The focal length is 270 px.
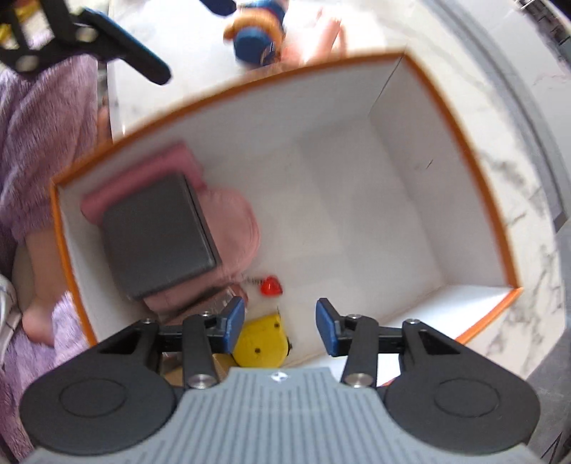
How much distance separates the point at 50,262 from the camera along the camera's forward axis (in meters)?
0.259

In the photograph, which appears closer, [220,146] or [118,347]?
[118,347]

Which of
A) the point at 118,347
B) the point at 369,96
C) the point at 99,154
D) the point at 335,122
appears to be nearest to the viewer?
the point at 118,347

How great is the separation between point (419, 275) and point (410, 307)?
0.033 meters

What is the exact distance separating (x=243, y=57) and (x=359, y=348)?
0.287 metres

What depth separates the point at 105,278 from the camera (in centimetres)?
18.4

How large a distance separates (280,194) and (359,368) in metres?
0.208

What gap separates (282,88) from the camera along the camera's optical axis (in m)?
0.175

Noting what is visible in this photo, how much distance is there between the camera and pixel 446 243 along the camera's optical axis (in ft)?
0.675

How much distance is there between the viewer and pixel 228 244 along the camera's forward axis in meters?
0.230

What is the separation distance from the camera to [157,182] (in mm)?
189

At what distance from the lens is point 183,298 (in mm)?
225

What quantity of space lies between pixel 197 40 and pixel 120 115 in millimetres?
152

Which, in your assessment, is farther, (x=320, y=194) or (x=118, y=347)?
(x=320, y=194)

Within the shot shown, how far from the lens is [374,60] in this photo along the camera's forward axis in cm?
16.2

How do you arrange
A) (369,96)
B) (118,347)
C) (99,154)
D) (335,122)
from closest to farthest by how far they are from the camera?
(118,347)
(99,154)
(369,96)
(335,122)

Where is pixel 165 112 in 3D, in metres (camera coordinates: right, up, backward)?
(-0.077, 0.087, -0.153)

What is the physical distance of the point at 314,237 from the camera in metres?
0.248

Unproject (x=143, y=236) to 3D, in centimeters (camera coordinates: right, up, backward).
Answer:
(-10.4, 0.4, -18.6)

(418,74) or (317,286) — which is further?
(317,286)

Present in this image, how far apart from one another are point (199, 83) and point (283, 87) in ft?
0.543

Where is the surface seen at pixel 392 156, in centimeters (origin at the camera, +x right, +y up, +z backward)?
(11.3, 8.5, -24.3)

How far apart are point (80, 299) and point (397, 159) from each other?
29.2 cm
